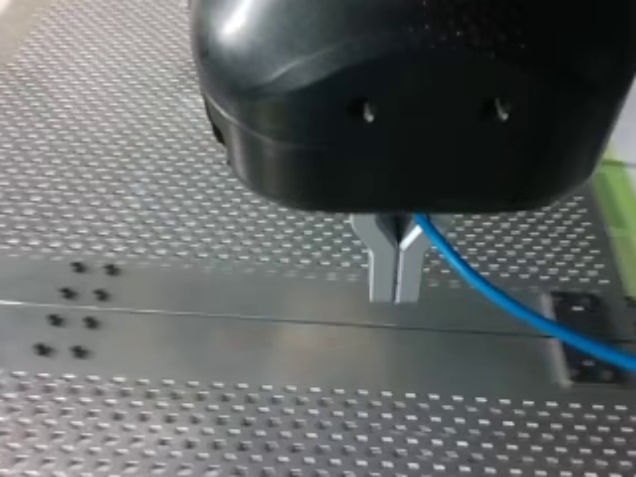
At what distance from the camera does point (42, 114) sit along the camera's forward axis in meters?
0.736

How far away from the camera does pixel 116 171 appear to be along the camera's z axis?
67.2 centimetres

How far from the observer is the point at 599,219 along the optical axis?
2.130 ft

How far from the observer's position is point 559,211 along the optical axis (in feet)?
2.149

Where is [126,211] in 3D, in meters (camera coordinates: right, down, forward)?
(-0.195, -0.027, 0.631)

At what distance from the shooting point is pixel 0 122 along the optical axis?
723 mm

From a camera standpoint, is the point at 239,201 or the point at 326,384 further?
the point at 239,201

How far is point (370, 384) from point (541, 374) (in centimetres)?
15.1

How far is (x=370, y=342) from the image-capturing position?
0.531 m

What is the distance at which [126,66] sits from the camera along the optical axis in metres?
0.812

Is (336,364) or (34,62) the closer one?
(336,364)

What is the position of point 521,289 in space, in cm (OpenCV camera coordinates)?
(19.9, 4.9, 58.0)

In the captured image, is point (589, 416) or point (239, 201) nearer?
point (589, 416)

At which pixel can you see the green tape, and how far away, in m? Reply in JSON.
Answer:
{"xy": [635, 217], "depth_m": 0.653}

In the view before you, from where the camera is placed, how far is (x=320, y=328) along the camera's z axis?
0.539 meters

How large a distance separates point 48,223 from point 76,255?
5.6 cm

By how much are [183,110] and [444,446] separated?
0.503 meters

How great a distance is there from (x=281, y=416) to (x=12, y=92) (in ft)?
1.785
